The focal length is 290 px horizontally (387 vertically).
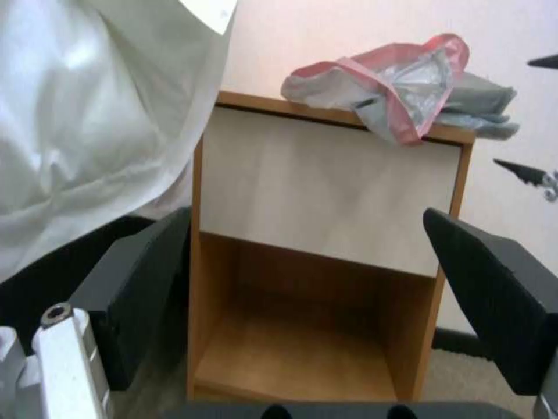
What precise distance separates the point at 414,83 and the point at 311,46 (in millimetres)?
403

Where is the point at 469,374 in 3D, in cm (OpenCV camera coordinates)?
(49.4, 32.6, 72.7)

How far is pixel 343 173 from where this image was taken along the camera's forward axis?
41.0 centimetres

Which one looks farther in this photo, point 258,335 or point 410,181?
point 258,335

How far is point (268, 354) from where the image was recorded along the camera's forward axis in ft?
1.98

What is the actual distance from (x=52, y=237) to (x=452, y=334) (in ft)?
2.99

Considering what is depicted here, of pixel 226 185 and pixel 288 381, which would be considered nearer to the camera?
pixel 226 185

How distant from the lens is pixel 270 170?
424 millimetres

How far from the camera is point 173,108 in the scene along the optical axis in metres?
0.30

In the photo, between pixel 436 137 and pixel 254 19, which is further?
pixel 254 19

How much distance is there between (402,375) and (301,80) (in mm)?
435

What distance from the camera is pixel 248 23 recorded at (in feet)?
2.33

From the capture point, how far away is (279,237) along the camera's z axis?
0.44 m

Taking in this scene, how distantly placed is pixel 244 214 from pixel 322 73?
0.655 ft

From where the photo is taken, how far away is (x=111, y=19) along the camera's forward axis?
237 millimetres

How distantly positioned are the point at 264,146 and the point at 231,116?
0.06m

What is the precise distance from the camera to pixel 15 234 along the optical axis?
0.634 ft

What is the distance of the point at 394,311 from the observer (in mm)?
590

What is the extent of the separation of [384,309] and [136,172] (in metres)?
0.58

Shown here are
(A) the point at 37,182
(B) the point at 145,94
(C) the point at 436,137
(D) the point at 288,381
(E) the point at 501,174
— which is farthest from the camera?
(E) the point at 501,174

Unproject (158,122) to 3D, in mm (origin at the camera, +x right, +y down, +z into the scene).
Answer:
(-123, -65, 290)

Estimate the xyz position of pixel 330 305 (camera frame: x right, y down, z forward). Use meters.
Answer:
(0.139, 0.201, 0.770)

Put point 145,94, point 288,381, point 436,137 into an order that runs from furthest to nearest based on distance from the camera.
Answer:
point 288,381 > point 436,137 > point 145,94
